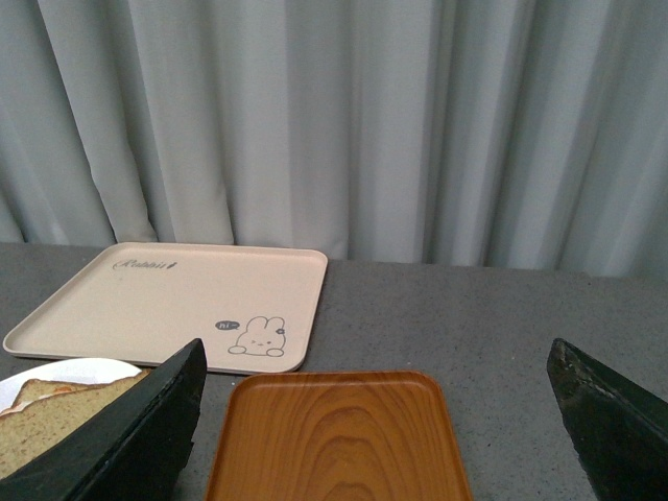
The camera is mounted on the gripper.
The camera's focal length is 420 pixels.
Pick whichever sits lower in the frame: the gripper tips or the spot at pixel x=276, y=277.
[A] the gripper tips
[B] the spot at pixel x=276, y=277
[A]
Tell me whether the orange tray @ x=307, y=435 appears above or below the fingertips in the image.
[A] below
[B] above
[A]
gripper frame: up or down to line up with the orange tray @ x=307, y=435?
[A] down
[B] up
[A]
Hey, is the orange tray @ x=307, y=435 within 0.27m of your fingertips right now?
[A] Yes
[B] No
[B]
